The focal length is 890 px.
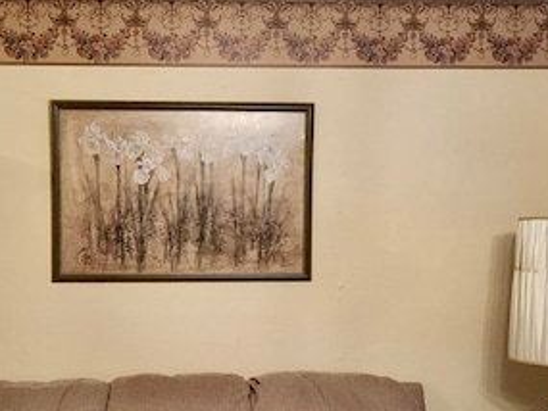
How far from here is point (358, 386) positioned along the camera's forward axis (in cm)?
328

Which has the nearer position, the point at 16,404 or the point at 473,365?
the point at 16,404

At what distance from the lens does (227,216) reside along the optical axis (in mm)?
3451

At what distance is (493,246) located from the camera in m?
3.60

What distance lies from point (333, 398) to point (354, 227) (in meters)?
0.70

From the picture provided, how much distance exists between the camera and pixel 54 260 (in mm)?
3353

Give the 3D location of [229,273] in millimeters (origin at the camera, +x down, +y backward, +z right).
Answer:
(267, -3452, -174)

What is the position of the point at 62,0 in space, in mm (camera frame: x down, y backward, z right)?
(-776, -3390, -806)

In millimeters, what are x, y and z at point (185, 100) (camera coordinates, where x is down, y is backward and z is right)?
(-400, -3438, -343)

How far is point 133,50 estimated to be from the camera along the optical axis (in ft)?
11.2

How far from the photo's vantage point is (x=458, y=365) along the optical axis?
3580 millimetres

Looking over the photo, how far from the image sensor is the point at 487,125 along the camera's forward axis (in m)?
3.61

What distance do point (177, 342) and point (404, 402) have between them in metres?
0.89

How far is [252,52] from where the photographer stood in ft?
11.4

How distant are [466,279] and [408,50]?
93 centimetres

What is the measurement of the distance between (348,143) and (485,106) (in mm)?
556

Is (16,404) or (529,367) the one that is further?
(529,367)

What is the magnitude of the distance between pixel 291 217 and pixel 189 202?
1.32 ft

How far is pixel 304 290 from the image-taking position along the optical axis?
138 inches

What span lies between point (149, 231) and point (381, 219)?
92 centimetres
